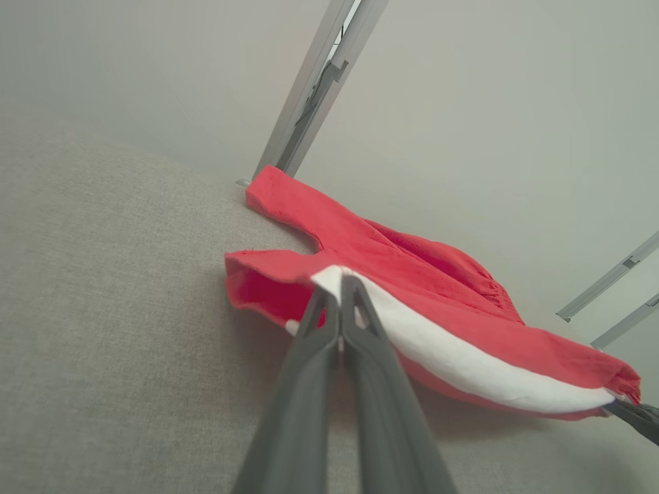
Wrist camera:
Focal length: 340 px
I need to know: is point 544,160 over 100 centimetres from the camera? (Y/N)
N
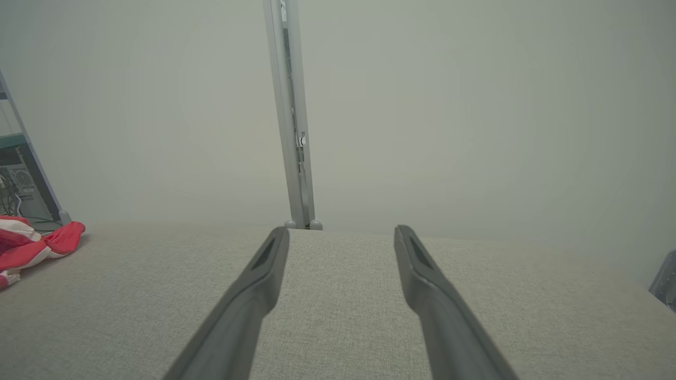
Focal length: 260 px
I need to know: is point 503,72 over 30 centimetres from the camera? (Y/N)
Y
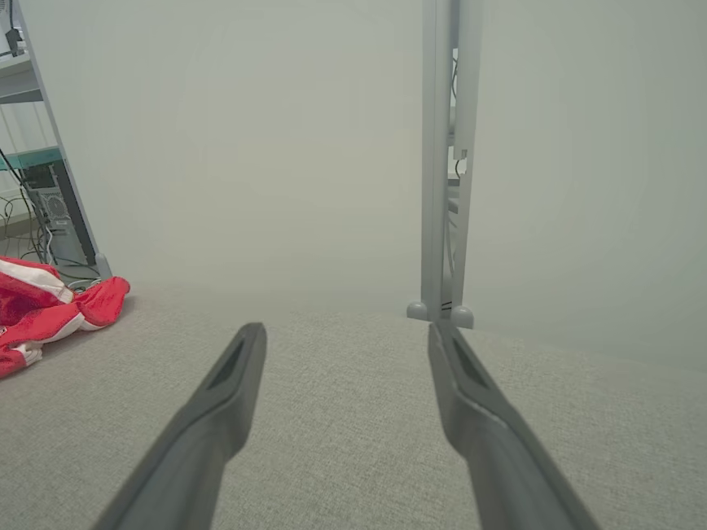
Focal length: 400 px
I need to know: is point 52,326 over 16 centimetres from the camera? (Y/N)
Y
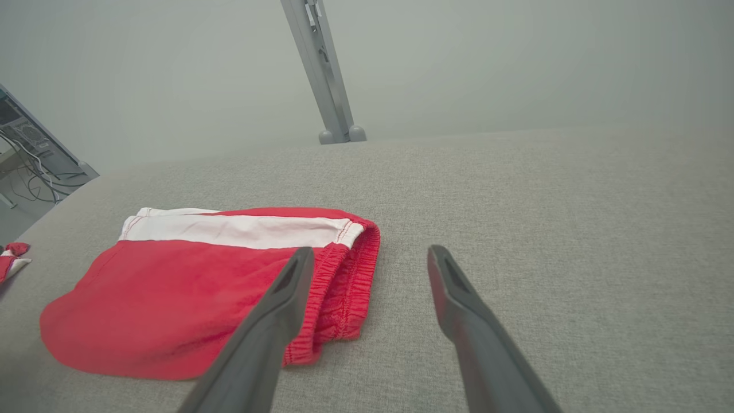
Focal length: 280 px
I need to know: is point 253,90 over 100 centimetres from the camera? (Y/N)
N
